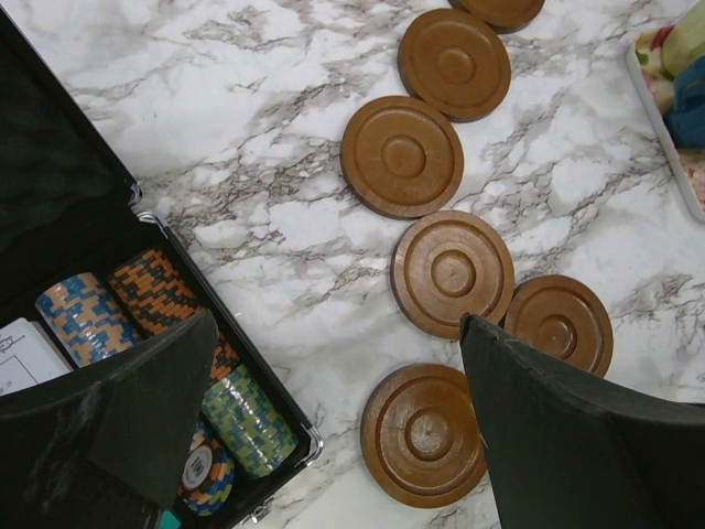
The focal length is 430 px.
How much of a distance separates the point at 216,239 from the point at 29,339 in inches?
5.38

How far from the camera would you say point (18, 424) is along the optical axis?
0.062m

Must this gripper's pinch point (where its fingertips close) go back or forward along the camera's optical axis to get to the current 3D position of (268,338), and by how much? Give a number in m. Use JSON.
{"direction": "forward", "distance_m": 0.184}

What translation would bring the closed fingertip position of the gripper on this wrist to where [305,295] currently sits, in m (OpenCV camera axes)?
(-0.033, 0.002, 0.195)

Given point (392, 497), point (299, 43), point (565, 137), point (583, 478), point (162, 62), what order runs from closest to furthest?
point (583, 478)
point (392, 497)
point (162, 62)
point (299, 43)
point (565, 137)

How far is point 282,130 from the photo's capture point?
1.184 ft

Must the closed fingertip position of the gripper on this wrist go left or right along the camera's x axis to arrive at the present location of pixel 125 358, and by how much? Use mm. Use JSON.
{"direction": "left", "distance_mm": 48}

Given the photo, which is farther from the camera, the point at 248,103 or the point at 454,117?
the point at 454,117

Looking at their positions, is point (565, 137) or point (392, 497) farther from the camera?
point (565, 137)

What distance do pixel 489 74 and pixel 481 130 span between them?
5.4 cm

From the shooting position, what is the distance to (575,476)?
0.073 metres

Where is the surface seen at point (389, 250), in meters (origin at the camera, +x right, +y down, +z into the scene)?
(0.029, -0.016, 0.365)

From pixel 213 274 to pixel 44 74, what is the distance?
6.66 inches

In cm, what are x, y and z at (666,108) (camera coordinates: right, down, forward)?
(31.8, -16.5, 43.6)

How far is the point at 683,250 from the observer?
431 mm

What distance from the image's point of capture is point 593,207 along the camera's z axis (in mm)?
415

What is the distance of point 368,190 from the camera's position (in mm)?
357

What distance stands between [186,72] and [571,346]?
0.403m

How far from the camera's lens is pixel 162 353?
0.354ft

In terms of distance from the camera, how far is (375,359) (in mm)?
348

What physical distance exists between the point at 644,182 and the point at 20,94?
0.508 meters

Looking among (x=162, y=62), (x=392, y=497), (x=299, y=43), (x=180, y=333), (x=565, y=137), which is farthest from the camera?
(x=565, y=137)

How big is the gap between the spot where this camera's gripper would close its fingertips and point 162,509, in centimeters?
7.3

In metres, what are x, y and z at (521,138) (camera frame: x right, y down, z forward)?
(0.159, -0.125, 0.410)

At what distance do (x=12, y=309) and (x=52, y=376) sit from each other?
0.049 meters

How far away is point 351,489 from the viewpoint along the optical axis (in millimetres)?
329

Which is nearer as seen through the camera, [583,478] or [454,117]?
[583,478]
